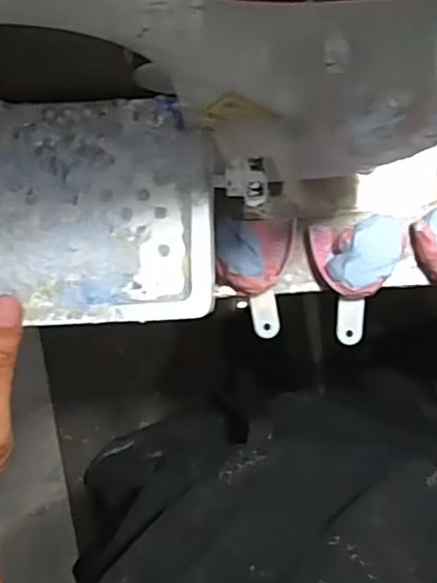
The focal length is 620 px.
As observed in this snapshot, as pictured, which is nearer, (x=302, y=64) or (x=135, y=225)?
(x=302, y=64)

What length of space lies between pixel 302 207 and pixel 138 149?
0.698ft

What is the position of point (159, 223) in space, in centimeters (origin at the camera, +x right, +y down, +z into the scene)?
(-3.1, -3.6, 33.1)

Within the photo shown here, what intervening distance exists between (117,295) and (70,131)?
92mm

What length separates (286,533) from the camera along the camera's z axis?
0.339 meters

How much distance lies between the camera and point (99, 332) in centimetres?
135.1

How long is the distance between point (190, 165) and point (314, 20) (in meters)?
0.129

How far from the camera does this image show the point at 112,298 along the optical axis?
331 millimetres

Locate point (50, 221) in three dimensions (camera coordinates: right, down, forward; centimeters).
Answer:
(-8.9, -3.8, 33.5)

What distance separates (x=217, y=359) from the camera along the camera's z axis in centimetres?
137.5

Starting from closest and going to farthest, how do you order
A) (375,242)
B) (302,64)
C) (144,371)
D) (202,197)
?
1. (302,64)
2. (202,197)
3. (375,242)
4. (144,371)

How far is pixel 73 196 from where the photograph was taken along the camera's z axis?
334mm

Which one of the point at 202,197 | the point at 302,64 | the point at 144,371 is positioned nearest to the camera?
the point at 302,64

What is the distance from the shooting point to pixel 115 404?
4.518 ft

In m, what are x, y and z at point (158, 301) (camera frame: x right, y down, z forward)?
(-0.031, 0.005, 0.330)

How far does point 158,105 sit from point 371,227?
0.207 metres

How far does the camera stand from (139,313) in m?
0.329

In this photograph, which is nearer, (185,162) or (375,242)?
(185,162)

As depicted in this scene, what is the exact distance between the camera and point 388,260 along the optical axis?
464 mm

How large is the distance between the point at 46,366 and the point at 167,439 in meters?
0.875

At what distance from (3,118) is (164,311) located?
13.5 cm

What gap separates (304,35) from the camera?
0.743 ft

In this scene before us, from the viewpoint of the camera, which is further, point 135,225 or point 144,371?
point 144,371
